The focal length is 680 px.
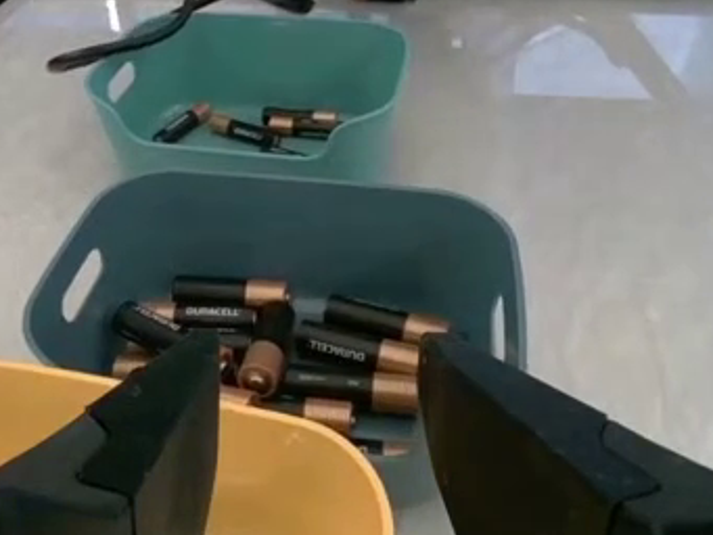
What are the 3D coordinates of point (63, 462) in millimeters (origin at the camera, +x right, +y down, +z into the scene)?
(-28, 19, 61)

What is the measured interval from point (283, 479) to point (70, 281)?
0.104m

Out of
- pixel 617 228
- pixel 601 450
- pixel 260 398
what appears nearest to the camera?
pixel 601 450

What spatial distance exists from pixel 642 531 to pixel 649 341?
25.3 cm

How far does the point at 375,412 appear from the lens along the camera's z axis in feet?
0.826

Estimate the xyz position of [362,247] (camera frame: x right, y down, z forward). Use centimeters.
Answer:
(0.1, -0.8, 27.5)

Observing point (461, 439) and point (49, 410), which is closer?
point (461, 439)

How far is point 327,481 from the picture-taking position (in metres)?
0.188

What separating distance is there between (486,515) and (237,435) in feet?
0.385

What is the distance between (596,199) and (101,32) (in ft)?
1.233

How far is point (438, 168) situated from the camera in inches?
14.86

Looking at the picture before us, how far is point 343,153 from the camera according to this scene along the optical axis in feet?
0.988

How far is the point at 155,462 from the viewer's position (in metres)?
0.064

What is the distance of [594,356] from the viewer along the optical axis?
287 mm

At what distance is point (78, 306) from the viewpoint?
0.238m

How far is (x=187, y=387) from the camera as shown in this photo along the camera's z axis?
0.081 meters

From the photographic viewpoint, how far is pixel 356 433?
0.806 feet

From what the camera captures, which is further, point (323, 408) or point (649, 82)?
point (649, 82)

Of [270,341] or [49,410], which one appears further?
[270,341]

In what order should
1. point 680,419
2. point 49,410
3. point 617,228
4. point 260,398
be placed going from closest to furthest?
1. point 49,410
2. point 260,398
3. point 680,419
4. point 617,228

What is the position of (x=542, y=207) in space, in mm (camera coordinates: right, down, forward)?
(90, -30, 355)

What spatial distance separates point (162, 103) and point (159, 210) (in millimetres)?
142

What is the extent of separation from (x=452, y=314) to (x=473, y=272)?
2.4 cm
